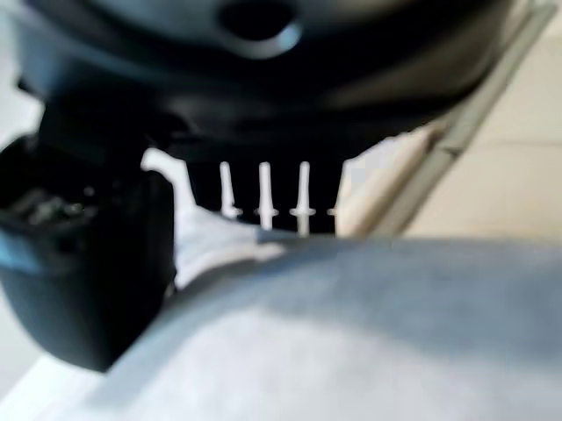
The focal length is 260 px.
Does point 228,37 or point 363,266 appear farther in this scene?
point 363,266

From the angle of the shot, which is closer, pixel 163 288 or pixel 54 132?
pixel 54 132

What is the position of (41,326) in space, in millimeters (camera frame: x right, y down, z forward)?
(-65, 29, 71)

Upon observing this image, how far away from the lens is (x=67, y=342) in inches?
2.90

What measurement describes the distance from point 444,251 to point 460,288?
0.51 inches

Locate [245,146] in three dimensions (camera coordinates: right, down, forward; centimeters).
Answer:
(-1.0, -2.1, 7.5)

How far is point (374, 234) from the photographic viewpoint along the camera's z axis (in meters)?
0.436

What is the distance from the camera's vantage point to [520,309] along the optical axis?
6.5 cm

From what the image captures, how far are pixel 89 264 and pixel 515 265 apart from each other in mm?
110

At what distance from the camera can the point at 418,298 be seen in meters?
0.068

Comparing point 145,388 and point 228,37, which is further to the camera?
point 145,388

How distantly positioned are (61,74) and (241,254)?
64 mm

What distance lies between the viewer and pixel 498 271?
7.0cm

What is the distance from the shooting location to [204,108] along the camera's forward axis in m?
0.057

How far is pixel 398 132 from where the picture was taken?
6.7 centimetres

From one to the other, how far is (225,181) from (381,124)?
0.082 metres

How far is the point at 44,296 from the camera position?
0.065m

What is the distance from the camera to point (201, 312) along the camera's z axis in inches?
2.93

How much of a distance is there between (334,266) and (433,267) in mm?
27

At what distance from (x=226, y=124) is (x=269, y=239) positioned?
46mm

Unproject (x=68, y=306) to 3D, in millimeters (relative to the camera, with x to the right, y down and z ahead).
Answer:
(-54, 22, 67)
